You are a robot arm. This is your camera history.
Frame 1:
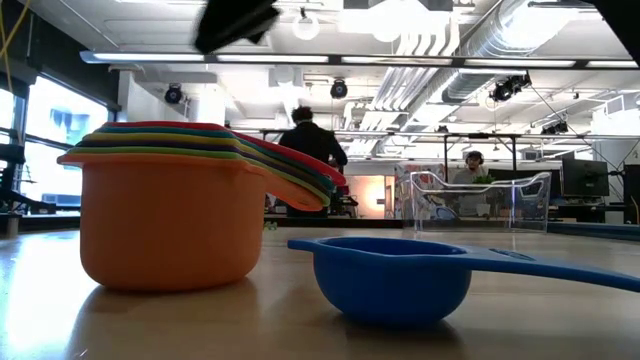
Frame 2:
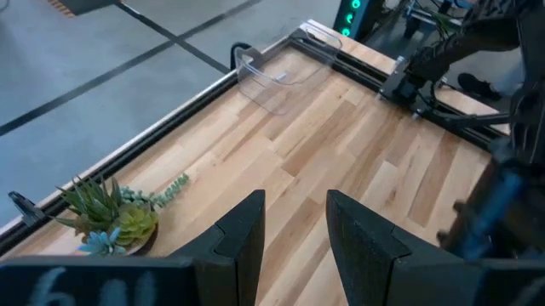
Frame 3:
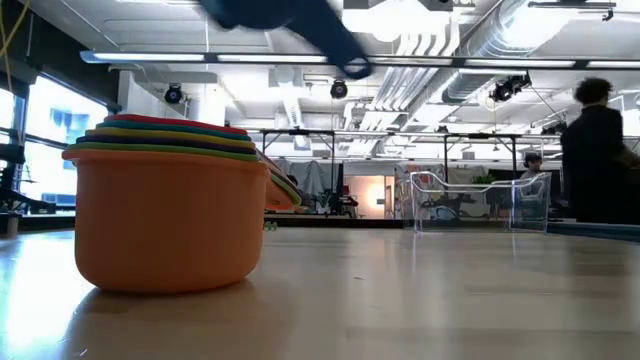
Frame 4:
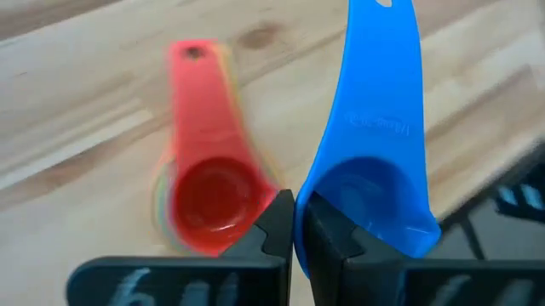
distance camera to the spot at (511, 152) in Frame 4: 344 mm
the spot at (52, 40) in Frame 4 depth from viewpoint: 193 mm
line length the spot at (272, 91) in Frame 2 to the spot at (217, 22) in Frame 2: 2040 mm
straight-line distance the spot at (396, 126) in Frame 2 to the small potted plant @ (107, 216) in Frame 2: 649 mm
